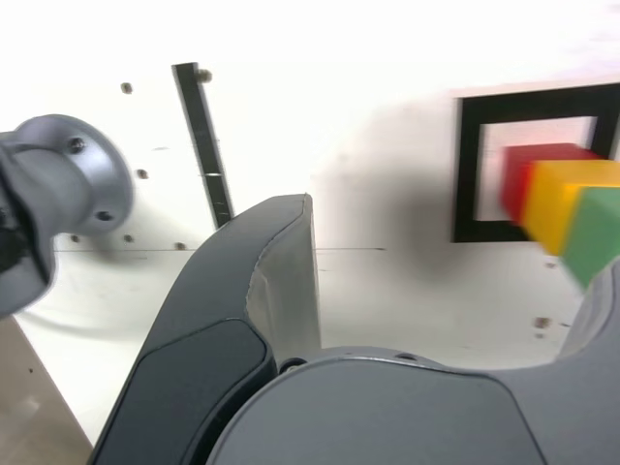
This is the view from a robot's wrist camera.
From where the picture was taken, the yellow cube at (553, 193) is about nineteen centimetres away.
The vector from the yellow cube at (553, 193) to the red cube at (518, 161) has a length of five centimetres.
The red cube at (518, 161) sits twenty-three centimetres from the camera.
